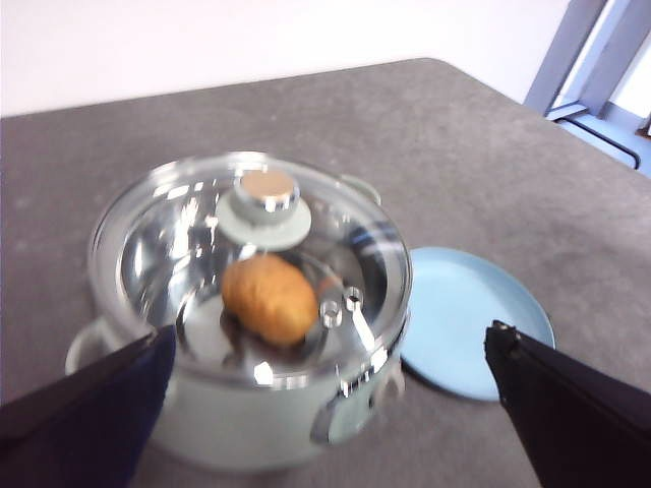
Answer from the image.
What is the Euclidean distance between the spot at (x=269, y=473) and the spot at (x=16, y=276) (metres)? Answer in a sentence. distance from the spot at (x=269, y=473) to the spot at (x=16, y=276) is roughly 0.319 metres
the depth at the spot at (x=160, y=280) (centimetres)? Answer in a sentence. From the viewpoint of this photo, the spot at (x=160, y=280) is 38.7 centimetres away.
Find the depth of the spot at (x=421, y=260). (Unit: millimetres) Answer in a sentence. The distance between the lens and the spot at (x=421, y=260) is 566 millimetres.
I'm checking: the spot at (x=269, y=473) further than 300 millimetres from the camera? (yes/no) Yes
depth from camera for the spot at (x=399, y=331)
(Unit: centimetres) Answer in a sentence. The spot at (x=399, y=331) sits 34.1 centimetres from the camera.
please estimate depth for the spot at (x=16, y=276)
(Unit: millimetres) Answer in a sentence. From the viewpoint of this photo, the spot at (x=16, y=276) is 464 millimetres away.
